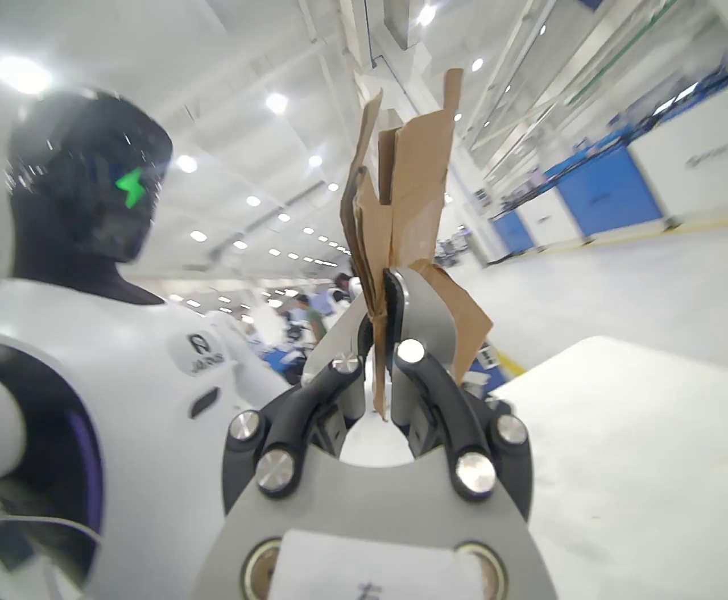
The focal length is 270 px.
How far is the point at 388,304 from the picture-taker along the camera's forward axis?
111 mm

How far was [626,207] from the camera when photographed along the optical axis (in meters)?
3.244

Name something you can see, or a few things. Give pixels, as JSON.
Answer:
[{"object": "layered cardboard", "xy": [398, 187]}]

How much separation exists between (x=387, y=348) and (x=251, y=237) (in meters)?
6.467

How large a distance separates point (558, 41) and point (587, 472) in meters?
5.658

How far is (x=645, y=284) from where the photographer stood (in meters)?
2.207

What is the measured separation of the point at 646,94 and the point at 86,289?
5.170m

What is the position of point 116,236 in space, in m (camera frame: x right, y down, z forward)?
(-0.353, -0.067, 0.345)

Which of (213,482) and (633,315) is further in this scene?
(633,315)

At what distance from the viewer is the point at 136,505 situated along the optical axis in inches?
9.70

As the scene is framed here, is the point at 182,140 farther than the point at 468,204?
No

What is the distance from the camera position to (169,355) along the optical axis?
0.311m

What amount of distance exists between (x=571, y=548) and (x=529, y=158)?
6.214 metres

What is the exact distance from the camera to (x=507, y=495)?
0.052 metres

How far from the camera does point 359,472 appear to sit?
5.7 cm

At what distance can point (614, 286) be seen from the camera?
2.471 meters

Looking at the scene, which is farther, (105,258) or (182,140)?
(182,140)

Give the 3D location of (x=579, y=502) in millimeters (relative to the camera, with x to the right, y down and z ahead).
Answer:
(345, 366, 427)
